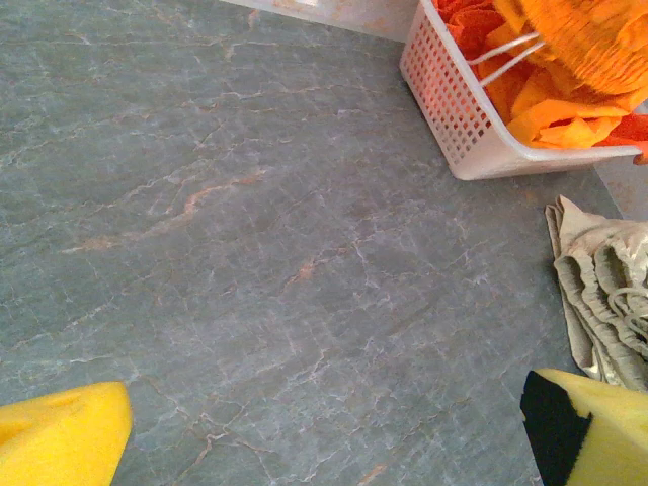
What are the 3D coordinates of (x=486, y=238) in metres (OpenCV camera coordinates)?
(0.197, -0.007, 0.468)

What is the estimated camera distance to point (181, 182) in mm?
342

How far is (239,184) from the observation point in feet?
1.19

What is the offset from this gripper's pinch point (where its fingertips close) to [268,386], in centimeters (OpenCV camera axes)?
(-3.9, 7.2, 20.5)

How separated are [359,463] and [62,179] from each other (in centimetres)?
31.4

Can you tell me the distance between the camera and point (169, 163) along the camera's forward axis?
1.134 ft

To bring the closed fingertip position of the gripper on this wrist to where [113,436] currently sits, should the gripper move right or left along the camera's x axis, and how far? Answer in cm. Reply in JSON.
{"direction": "left", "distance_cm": 4.7}

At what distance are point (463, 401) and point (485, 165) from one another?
0.25 meters

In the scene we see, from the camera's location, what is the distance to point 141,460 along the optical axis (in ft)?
0.81

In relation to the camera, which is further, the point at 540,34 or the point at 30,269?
the point at 540,34

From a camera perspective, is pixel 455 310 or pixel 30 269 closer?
pixel 30 269

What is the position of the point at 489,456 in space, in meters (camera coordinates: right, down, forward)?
(0.150, 0.186, 0.347)

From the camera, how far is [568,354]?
1.442ft

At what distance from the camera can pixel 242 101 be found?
409 millimetres

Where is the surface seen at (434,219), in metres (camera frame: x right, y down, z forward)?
(0.130, -0.028, 0.447)

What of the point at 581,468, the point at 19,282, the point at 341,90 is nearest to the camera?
the point at 581,468

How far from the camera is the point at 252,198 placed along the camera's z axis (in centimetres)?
36.3

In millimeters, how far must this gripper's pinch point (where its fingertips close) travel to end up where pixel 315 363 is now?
235

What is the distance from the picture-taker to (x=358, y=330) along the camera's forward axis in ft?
1.14

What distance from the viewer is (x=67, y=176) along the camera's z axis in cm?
30.5

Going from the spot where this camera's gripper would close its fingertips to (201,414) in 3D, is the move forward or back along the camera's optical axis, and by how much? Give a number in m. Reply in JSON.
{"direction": "forward", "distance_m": 0.179}

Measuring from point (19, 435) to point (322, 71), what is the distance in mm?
482

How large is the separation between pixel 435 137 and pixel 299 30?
218mm

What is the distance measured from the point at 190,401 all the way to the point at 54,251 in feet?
0.47

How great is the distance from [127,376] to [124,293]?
0.06m

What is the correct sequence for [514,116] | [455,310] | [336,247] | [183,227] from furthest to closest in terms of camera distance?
[514,116] > [455,310] > [336,247] > [183,227]

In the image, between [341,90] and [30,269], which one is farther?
[341,90]
